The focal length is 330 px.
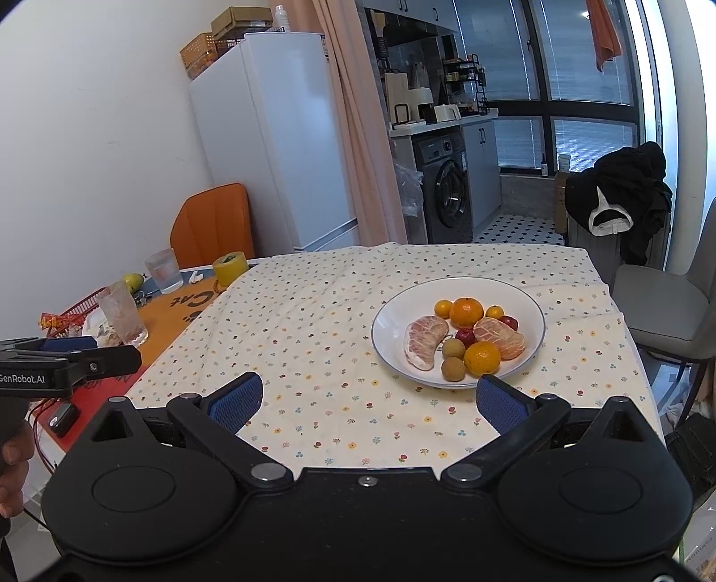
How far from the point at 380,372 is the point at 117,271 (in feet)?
4.321

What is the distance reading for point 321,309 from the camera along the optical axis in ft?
1.743

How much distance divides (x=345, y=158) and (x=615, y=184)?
3.495 ft

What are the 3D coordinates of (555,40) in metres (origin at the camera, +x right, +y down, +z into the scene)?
(1.466, -1.996, 1.711)

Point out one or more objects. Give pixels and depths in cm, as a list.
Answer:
- round white ceramic plate (389,329): 41.5 cm

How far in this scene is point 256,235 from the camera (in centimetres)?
133.9

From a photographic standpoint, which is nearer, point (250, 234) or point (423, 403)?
point (423, 403)

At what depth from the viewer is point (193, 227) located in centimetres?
130.9

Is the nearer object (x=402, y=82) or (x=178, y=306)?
(x=178, y=306)

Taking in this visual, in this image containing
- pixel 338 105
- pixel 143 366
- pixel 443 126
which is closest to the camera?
pixel 143 366

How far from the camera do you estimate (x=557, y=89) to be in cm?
195.1

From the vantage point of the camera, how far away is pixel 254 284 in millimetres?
665

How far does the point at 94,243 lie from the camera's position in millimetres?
1014

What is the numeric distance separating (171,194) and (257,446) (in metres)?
1.364

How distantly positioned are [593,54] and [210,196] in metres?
2.798

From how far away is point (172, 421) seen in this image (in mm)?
76

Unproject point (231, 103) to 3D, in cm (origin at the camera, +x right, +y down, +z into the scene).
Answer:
(-52.3, -74.0, 105.0)

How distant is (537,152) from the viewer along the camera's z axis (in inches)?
93.52
